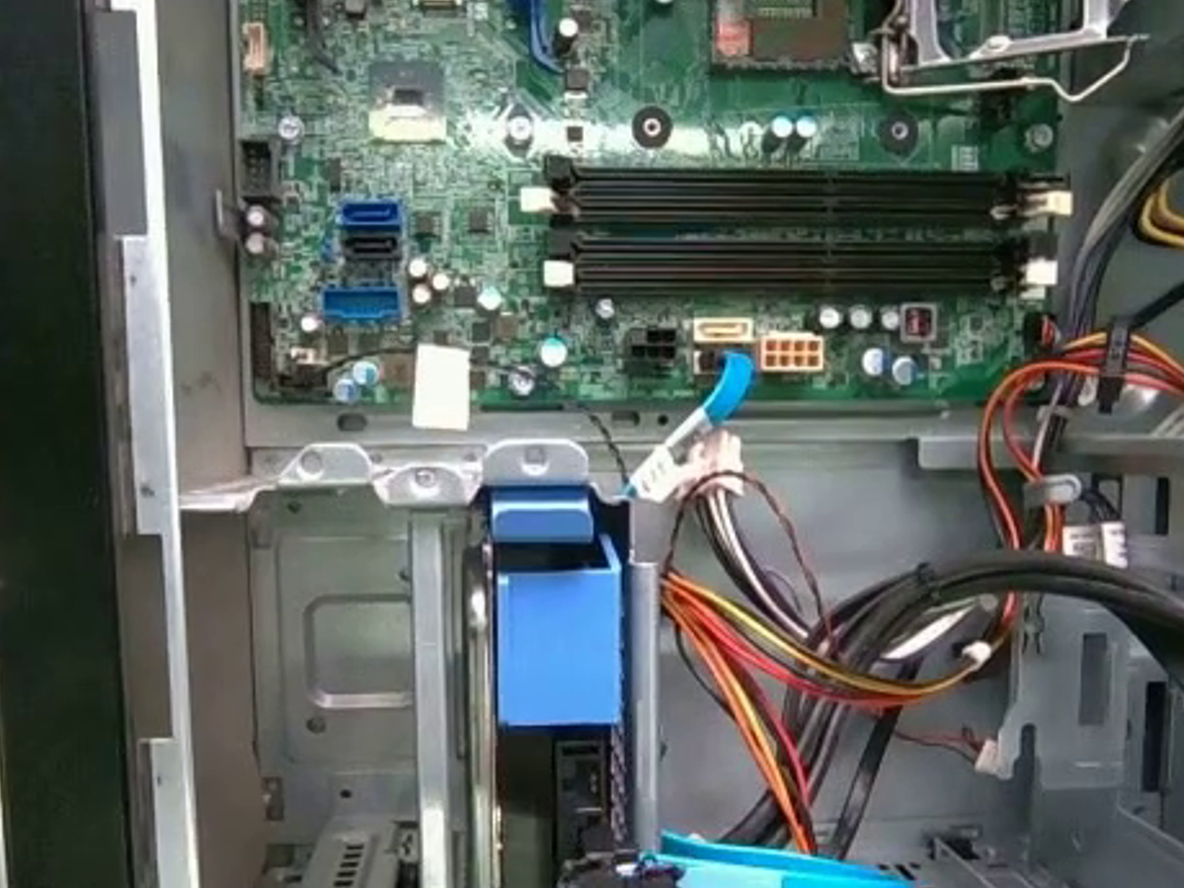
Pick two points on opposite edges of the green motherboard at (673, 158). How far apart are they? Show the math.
Actual span ≈ 24.6 cm
Opposite edges: (241, 158), (1056, 158)
Span in the image = 1056 − 241 = 815 px
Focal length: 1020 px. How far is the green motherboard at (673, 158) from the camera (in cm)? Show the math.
Depth = focal length × actual span ÷ span in the image = 1020 × 24.6 ÷ 815 = 30.8 cm
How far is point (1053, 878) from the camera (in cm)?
32.4
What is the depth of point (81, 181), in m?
0.145
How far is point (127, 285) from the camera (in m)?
0.152
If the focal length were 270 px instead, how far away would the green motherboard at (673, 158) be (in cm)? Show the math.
Depth = focal length × actual span ÷ span in the image = 270 × 24.6 ÷ 815 = 8.1 cm
